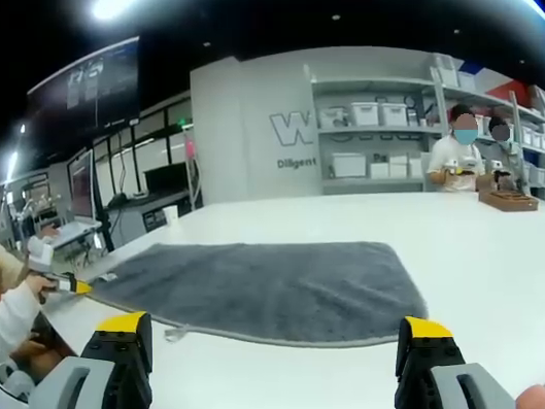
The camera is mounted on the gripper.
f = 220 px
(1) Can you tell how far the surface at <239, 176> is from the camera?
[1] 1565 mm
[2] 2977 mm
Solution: [2] 2977 mm
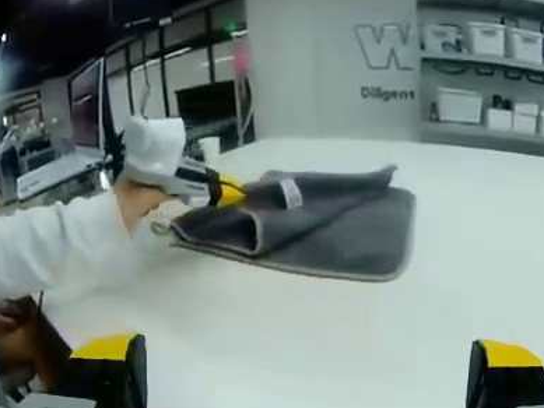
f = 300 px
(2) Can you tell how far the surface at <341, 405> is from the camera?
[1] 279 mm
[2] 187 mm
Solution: [2] 187 mm
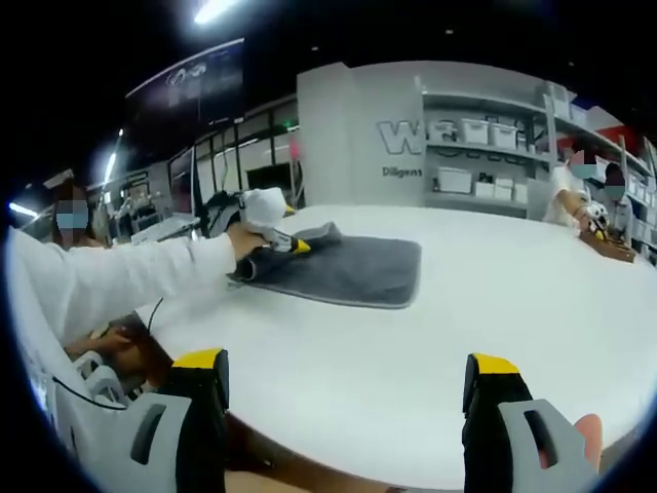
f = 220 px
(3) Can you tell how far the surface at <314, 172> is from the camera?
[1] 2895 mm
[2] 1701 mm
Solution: [1] 2895 mm
